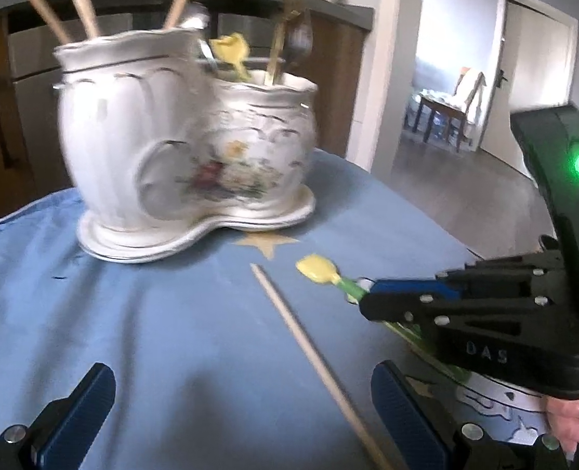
which one is more distant the spot at (381, 164) or the spot at (175, 83)
The spot at (381, 164).
How far away does the spot at (182, 311) sit from the point where this was shot? Round it.
The spot at (182, 311) sits about 0.18 m away.
Figure out whether the spot at (488, 403) or the spot at (9, 170) is nearer the camera.
The spot at (488, 403) is the nearer one.
